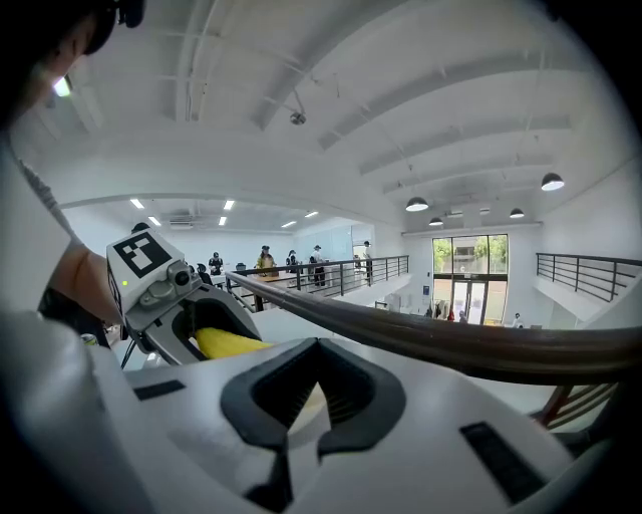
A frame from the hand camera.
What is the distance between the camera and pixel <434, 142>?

242 cm

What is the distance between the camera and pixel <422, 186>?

419 cm

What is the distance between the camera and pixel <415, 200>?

289 cm

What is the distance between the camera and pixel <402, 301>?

690 cm

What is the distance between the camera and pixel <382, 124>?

231 cm

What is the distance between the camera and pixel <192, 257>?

515 cm

